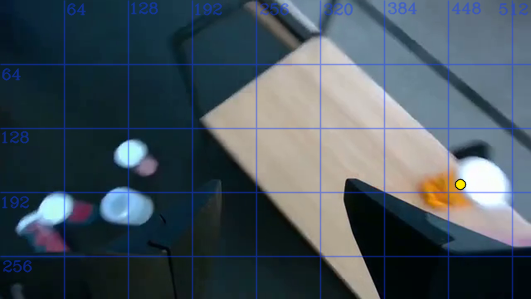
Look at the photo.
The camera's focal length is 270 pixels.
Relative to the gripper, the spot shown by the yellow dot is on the right.
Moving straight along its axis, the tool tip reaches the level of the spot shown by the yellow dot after 123 mm.
